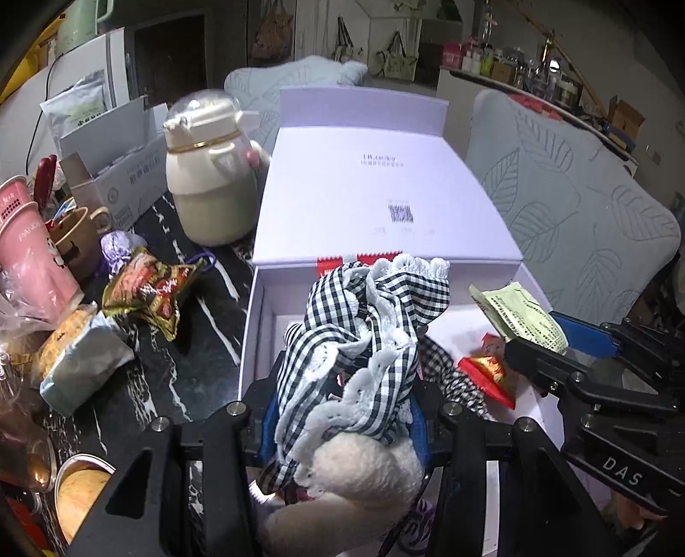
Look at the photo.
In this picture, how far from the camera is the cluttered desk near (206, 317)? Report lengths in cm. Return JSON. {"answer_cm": 20.9}
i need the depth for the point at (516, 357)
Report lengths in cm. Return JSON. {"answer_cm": 11.2}
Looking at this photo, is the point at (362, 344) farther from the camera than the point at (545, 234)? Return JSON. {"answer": false}
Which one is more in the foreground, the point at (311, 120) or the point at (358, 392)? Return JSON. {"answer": "point at (358, 392)"}
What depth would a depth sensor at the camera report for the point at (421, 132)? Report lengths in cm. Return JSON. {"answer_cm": 30.0}
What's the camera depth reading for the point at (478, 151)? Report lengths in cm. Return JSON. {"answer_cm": 35.0}
